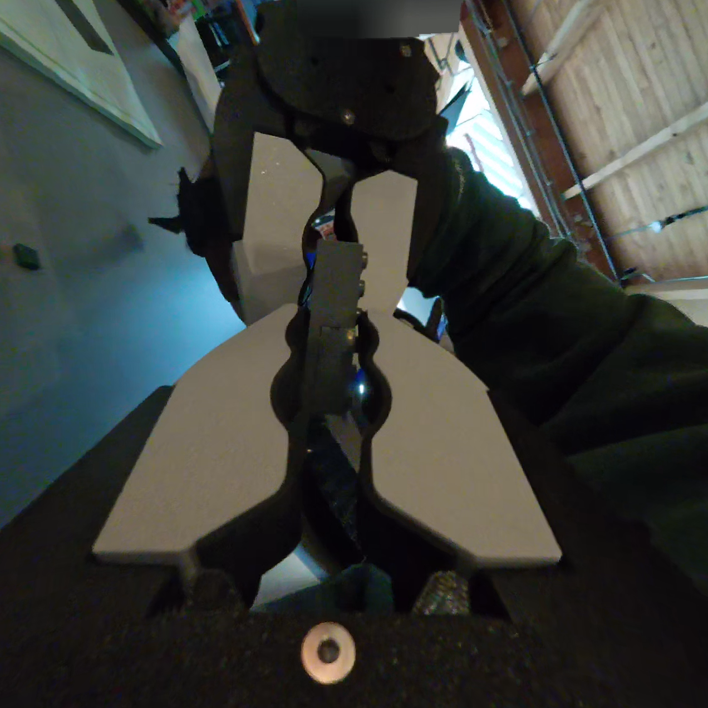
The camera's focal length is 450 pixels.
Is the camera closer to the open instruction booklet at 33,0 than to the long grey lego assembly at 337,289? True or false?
false

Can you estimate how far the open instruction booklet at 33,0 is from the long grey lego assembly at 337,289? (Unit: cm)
approximately 28.7 cm

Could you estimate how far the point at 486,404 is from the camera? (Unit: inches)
approximately 3.6 in

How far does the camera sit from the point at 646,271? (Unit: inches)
approximately 182.9 in

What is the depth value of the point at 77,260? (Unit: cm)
approximately 19.7 cm

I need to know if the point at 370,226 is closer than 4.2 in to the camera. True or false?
false

